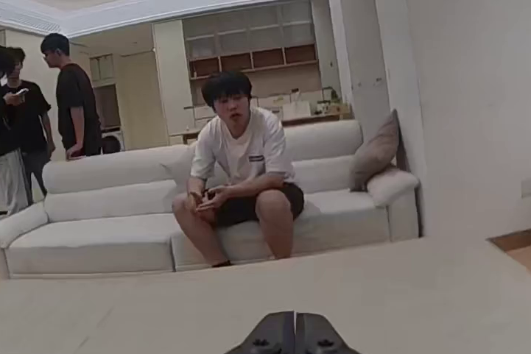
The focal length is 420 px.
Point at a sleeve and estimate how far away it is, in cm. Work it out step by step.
Position in the image: (278, 163)
Endpoints: (273, 116), (279, 174)
Size in the image = √((279 - 273)² + (174 - 116)²) = 58 px
True size ≈ 27.8 cm
Depth = focal length · true size / size in the image = 420 · 27.8 / 58 = 201.3 cm
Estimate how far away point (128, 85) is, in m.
6.98
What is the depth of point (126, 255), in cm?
217.7
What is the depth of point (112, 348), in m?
0.82
